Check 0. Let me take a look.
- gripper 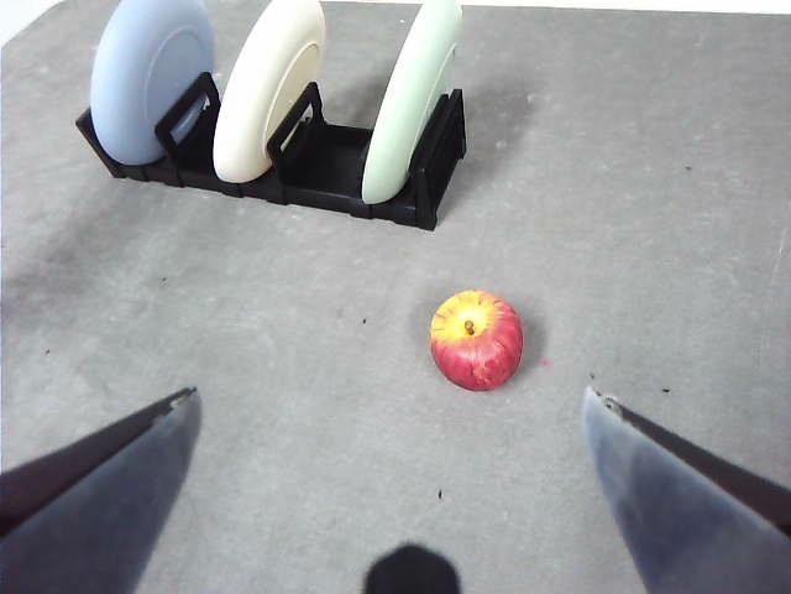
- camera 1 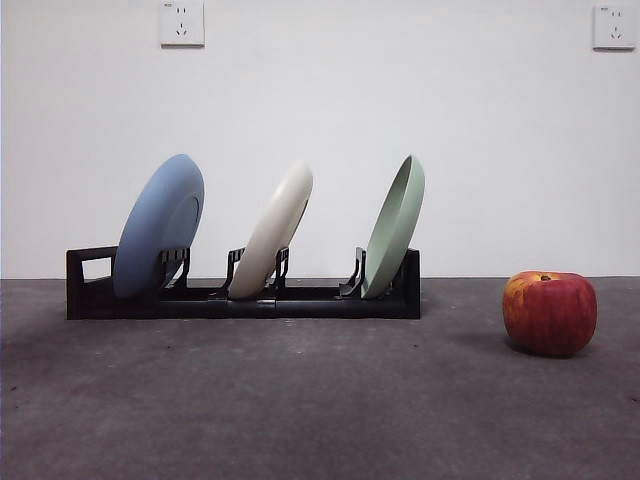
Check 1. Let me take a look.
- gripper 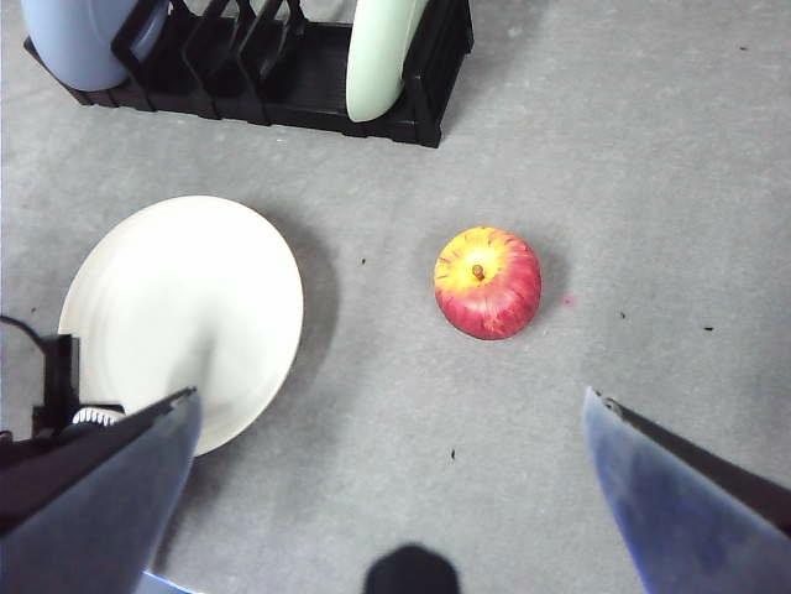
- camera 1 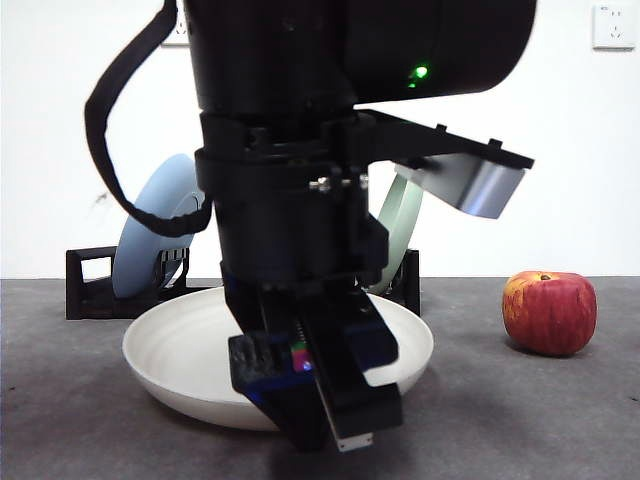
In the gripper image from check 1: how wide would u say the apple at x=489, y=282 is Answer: ~6.6 cm
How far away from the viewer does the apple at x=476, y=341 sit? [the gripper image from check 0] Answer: ~39.7 cm
